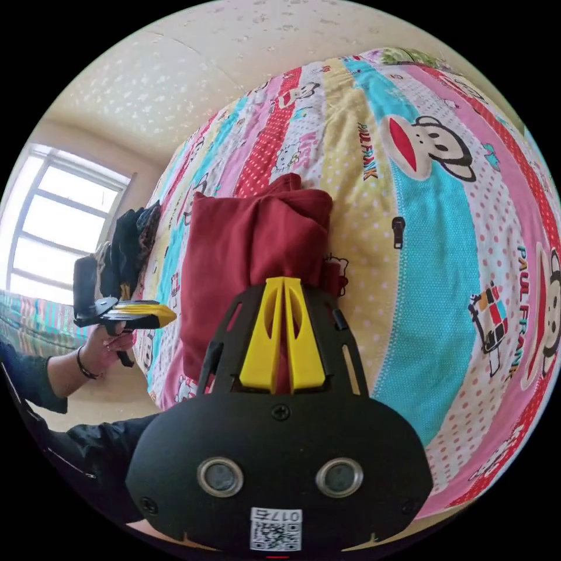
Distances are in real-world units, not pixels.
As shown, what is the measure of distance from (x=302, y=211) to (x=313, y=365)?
15.8 centimetres

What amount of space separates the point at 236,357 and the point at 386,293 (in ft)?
0.533

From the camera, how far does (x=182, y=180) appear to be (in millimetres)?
580

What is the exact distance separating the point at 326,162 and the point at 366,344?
261 millimetres

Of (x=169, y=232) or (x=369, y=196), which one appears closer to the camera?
(x=369, y=196)

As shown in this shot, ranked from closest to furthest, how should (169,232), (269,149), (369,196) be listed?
1. (369,196)
2. (269,149)
3. (169,232)

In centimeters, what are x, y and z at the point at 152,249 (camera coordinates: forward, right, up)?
(56.8, -55.8, 15.7)

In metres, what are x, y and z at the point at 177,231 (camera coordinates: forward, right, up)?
(0.440, -0.329, 0.172)

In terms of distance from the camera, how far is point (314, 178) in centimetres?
21.3

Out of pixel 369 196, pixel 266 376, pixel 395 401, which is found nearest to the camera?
pixel 266 376

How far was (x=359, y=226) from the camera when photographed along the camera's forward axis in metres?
0.178

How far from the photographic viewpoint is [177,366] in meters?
0.300

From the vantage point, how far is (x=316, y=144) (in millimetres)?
223

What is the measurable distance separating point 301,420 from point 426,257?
18.9cm

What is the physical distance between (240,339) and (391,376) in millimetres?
164

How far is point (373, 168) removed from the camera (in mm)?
169

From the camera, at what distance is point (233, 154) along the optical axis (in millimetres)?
380

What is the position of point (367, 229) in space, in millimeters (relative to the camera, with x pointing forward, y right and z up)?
(173, 103, 68)

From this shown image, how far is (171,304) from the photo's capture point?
0.384 meters

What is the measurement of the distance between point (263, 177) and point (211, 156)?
1.325 ft

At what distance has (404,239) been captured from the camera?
0.147 m

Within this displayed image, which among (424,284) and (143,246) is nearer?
(424,284)

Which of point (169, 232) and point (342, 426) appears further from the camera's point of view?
point (169, 232)
